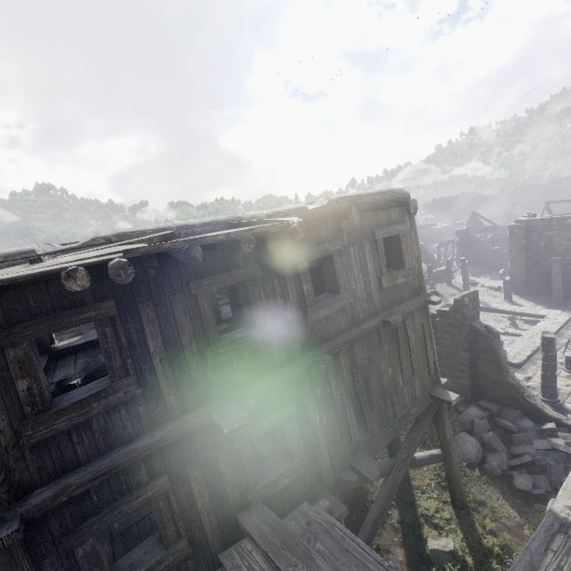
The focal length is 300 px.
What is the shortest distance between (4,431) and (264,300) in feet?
12.6

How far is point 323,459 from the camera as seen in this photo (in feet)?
20.4

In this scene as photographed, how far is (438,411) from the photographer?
29.4ft

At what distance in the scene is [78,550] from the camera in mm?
3854

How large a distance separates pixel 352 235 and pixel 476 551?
9.40 m

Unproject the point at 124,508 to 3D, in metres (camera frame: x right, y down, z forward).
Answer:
(-2.24, 3.09, 4.13)

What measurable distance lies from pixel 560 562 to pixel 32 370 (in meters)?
6.26

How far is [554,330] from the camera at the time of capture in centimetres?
1973

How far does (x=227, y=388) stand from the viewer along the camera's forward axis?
16.8ft

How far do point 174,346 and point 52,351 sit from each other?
7.24 meters

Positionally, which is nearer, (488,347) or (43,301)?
(43,301)

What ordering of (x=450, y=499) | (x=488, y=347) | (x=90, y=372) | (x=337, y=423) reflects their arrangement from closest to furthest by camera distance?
(x=337, y=423), (x=90, y=372), (x=450, y=499), (x=488, y=347)

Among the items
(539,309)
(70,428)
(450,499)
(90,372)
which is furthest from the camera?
(539,309)

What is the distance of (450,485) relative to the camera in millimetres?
9413

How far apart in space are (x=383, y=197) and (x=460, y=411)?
11.1 m

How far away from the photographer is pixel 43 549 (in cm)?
368

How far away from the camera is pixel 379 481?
1050 centimetres

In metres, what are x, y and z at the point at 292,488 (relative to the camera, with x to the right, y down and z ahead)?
(0.13, 3.99, 5.87)

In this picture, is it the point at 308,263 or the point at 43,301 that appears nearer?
the point at 43,301

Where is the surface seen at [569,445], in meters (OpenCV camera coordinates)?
(9.90, 5.58, 10.51)

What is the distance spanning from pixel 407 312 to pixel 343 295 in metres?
2.29

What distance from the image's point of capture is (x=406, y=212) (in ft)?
25.7

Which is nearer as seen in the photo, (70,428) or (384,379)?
(70,428)
